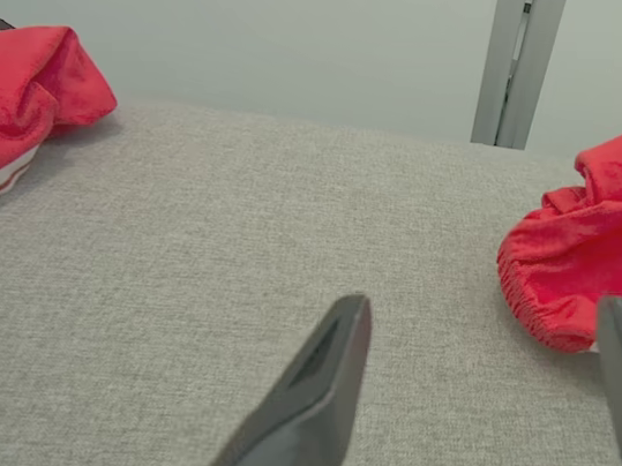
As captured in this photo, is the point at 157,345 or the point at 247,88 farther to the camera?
the point at 247,88

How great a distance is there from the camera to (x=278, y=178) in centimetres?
33.5

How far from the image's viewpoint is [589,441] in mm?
184

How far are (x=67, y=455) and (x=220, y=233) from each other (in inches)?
4.78

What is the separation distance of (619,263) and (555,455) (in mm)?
81

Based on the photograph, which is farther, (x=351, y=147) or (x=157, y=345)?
(x=351, y=147)

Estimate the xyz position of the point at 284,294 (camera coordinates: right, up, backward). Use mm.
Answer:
(-10, -26, -251)

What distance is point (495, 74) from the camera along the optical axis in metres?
0.67

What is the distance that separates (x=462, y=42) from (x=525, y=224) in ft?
1.61

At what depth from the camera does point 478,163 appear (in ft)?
1.27

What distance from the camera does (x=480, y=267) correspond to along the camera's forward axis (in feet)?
0.88

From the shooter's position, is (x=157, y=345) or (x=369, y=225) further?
(x=369, y=225)

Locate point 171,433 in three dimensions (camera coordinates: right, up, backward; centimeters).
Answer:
(-4.4, -6.5, -19.6)

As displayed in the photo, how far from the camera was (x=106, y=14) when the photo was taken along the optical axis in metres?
0.69

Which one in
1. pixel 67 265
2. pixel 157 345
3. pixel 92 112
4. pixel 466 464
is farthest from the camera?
pixel 92 112

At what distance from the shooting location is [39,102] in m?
0.32

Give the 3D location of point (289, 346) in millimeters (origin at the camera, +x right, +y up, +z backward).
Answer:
(-8, -44, -225)

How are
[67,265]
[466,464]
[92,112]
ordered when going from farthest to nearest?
[92,112]
[67,265]
[466,464]

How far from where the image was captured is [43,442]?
19.5cm

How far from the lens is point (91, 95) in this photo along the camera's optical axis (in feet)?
1.20

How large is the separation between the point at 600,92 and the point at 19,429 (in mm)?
681

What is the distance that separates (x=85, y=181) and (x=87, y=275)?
8.1 centimetres

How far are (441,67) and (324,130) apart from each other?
315mm
